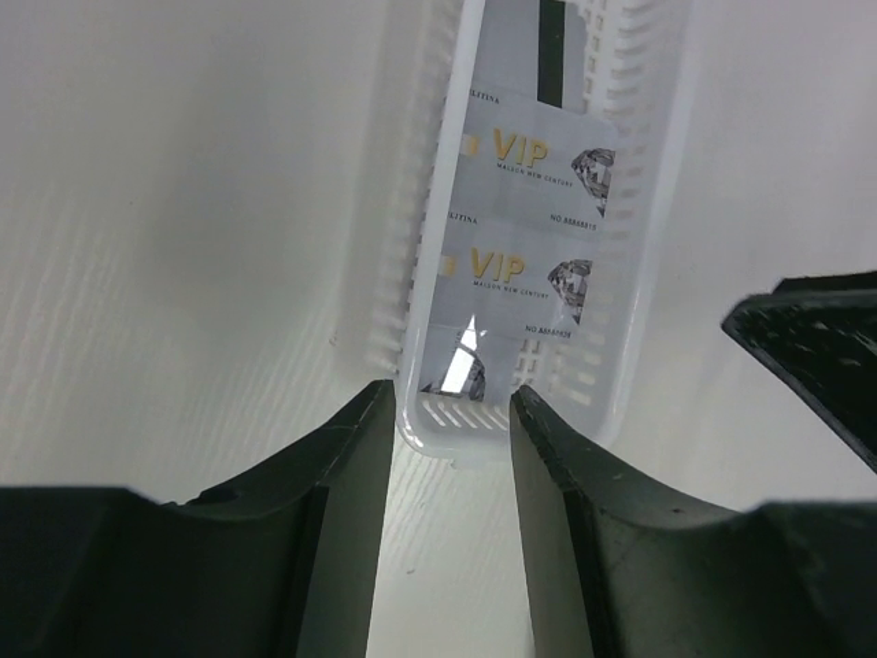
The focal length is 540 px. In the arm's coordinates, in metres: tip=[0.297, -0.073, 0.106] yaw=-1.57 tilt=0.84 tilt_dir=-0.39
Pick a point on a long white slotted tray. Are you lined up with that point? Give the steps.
Long white slotted tray: at (633, 343)
Where the gripper would land if lowered vertically: (370, 354)
Offset right in the picture: about 0.141 m
Offset up in the picture: about -0.003 m
Picture right, in the arm's axes = (cos(yaw), sin(yaw)) = (cos(-1.57), sin(-1.57)) = (0.001, -1.000)
Picture up, in the arm's axes = (-sin(yaw), cos(yaw)) = (1.000, 0.001)
Move = offset right * picture right + offset up * picture up = 0.141 * (0.001, -1.000) + (-0.003) * (1.000, 0.001) = (-0.003, -0.141) m
Goal = tip + move = (0.297, -0.073) + (-0.003, -0.141) = (0.294, -0.214) m
Length of the move = sqrt((-0.003)^2 + (-0.141)^2) = 0.141 m
Lined up (within 0.02 m)? 0.141 >= 0.02, so no
